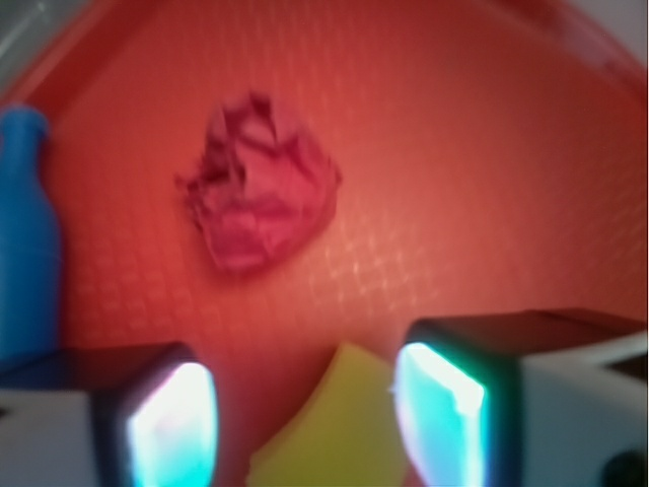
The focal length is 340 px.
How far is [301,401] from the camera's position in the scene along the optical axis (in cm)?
10.8

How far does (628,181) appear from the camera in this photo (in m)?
0.136

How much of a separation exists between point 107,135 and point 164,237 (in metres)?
0.048

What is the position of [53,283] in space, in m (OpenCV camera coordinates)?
(-0.081, 0.011, 0.101)

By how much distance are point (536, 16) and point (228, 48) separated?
0.153m

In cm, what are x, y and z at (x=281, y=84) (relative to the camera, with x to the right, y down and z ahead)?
(-1.1, -6.6, 13.3)

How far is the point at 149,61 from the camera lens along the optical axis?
0.132 meters

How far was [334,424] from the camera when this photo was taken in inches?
3.32

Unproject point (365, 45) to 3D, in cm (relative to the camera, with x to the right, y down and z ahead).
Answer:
(2.5, -8.8, 14.1)

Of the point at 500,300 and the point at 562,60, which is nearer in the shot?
the point at 500,300

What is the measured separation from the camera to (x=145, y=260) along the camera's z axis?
4.51 inches

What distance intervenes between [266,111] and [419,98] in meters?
0.084

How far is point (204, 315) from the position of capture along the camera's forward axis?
11.2 cm

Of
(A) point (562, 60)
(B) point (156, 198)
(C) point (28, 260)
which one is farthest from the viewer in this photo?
(A) point (562, 60)

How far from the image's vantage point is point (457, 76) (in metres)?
0.141

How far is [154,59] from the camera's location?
5.20 inches

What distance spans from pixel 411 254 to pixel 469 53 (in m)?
0.099

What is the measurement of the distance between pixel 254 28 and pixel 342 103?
0.052 m

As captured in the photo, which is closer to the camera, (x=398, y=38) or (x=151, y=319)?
(x=151, y=319)

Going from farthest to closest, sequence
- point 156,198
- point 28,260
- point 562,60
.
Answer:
point 562,60
point 156,198
point 28,260

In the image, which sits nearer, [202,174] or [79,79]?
[202,174]

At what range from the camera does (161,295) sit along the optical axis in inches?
4.42

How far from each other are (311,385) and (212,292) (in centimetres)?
4.5
